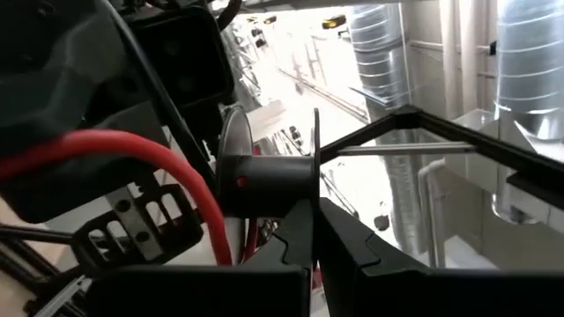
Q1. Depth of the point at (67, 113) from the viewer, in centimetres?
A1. Close to 7.7 centimetres.

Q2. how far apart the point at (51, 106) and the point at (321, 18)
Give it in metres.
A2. Approximately 3.928 metres.

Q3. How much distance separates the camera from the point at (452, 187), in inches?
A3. Around 103.7 inches.

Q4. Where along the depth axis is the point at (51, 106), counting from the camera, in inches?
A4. Its depth is about 2.8 inches.

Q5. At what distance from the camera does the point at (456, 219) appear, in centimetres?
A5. About 296.6 centimetres from the camera.

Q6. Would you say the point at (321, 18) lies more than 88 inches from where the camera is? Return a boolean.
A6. True

